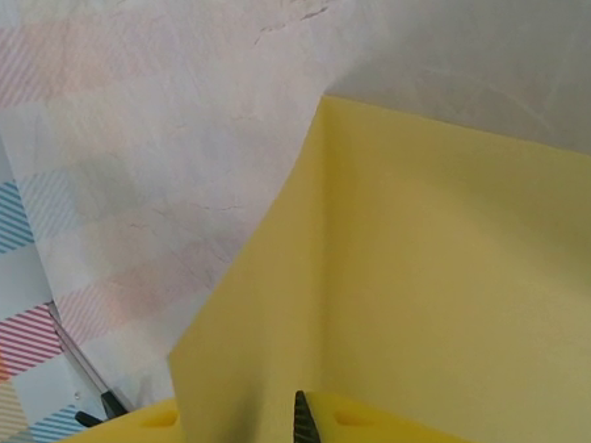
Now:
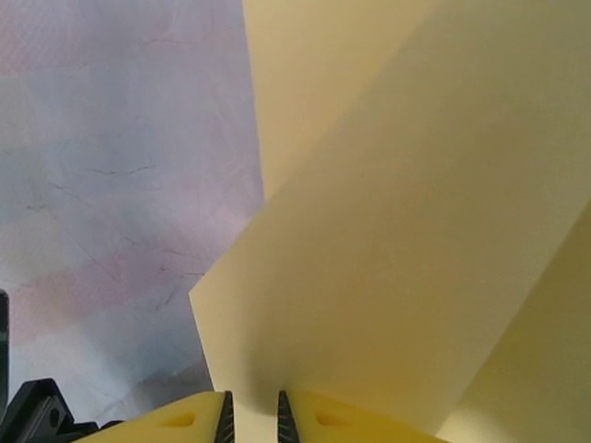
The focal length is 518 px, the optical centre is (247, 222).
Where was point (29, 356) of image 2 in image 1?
[130, 344]
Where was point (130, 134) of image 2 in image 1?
[222, 181]
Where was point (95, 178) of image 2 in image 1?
[192, 209]
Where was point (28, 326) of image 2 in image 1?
[129, 319]
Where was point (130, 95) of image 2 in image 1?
[222, 153]
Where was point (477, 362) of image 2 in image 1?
[475, 366]
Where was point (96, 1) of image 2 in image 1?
[195, 82]
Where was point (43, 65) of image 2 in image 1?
[149, 119]
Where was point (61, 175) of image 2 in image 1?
[162, 203]
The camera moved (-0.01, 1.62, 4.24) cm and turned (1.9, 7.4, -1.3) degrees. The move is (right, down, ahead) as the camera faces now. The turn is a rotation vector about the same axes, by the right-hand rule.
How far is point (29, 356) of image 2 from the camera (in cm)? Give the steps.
In image 1: (130, 344)
Lens distortion: small
With the camera's turn undone = (130, 344) rotated by (-1.9, -7.4, 1.3) degrees = (53, 364)
Shift in x = 53 − 29 = 24 px
Pixels from centre = 53 − 247 = -194 px
Depth = (focal length × move right − pixels from centre × move ahead) ÷ shift = (518 × (-0.01) − (-194) × 4.24) ÷ 24 = (-5.18 − (-822.56)) ÷ 24 = 817.38 ÷ 24 = 34.1 cm
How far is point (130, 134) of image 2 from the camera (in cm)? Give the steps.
In image 1: (222, 181)
Lens distortion: small
With the camera's turn undone = (222, 181) rotated by (-1.9, -7.4, 1.3) degrees = (155, 196)
Shift in y = 196 − 134 = 62 px
Pixels from centre = 196 − 222 = -26 px
Depth = (focal length × move down − pixels from centre × move ahead) ÷ shift = (518 × 1.62 − (-26) × 4.24) ÷ 62 = (839.16 − (-110.24)) ÷ 62 = 949.4 ÷ 62 = 15.3 cm
